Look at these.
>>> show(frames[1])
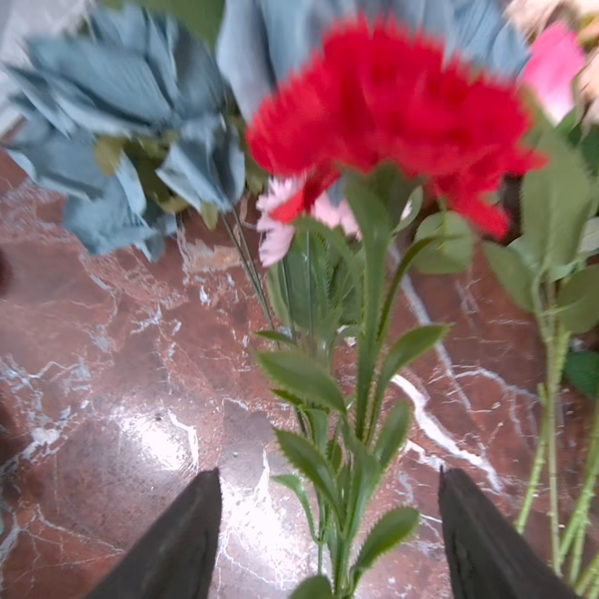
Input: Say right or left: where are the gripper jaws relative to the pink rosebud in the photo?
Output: Left
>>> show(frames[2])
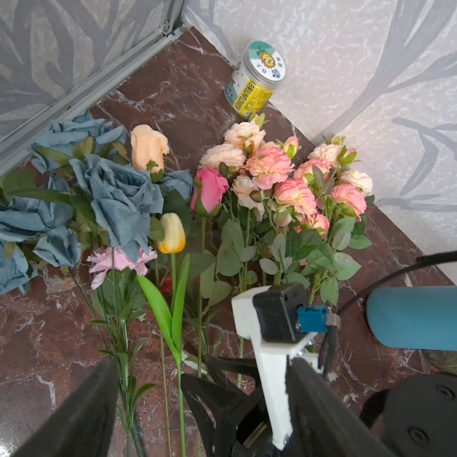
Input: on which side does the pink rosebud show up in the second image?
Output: Right
